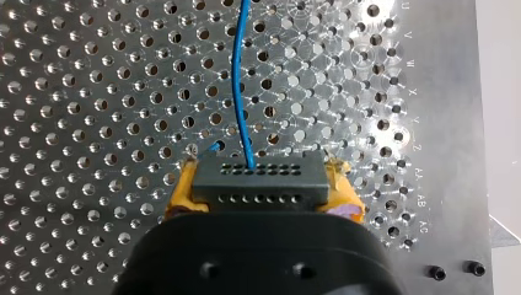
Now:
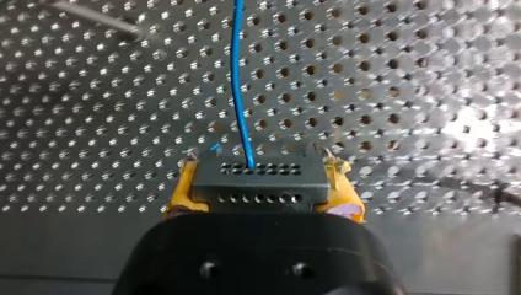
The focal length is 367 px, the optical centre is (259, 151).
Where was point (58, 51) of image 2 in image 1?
out of view
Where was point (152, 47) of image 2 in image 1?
out of view
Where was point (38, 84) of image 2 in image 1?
out of view
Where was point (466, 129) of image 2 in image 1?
hidden
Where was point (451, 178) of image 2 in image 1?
hidden
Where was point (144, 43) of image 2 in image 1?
out of view
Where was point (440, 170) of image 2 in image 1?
hidden
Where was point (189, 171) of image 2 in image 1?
on the gripper
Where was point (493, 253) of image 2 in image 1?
out of view
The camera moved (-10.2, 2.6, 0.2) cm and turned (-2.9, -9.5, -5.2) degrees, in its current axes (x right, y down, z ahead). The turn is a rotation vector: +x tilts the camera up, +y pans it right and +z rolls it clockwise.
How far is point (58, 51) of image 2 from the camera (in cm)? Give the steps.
Same point in image 1: out of view, so can't triangulate
Depth ≈ 31.8 cm
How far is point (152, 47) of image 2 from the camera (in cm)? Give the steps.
Same point in image 1: out of view, so can't triangulate
Depth ≈ 30.0 cm
